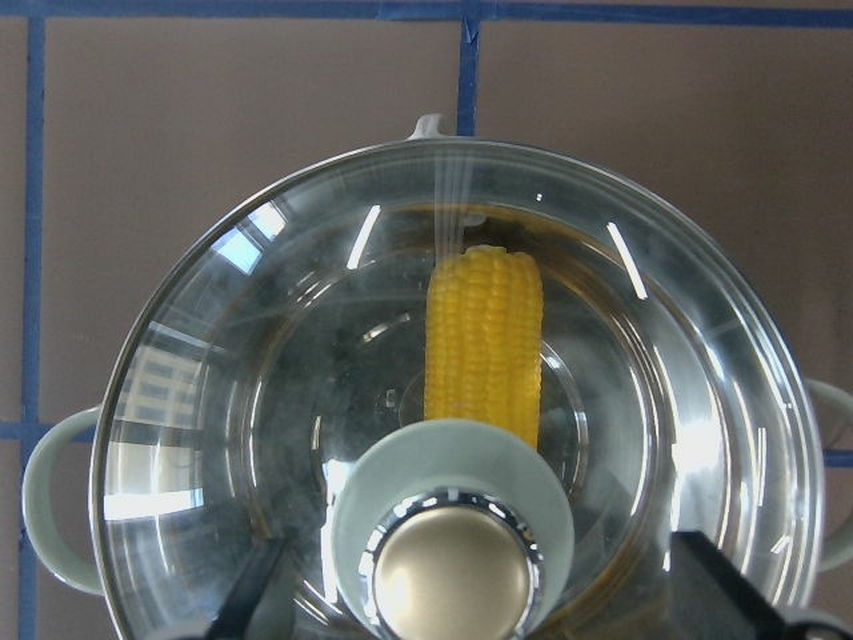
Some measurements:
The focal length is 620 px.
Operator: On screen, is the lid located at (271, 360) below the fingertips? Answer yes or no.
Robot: No.
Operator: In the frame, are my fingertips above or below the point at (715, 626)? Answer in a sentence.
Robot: The fingertips appear above the point at (715, 626) in the frame.
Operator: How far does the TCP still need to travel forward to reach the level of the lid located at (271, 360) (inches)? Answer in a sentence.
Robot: The approach depth from the fingertips to the lid located at (271, 360) is about 4in.
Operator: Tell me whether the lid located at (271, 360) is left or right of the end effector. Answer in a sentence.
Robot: With the gripper as reference, the lid located at (271, 360) sits to the left.
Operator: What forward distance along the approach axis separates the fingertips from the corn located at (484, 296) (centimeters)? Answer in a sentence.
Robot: Looking down the gripper's axis, the fingertips are behind the corn located at (484, 296) by 9cm.
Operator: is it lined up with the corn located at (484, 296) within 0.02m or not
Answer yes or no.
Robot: no
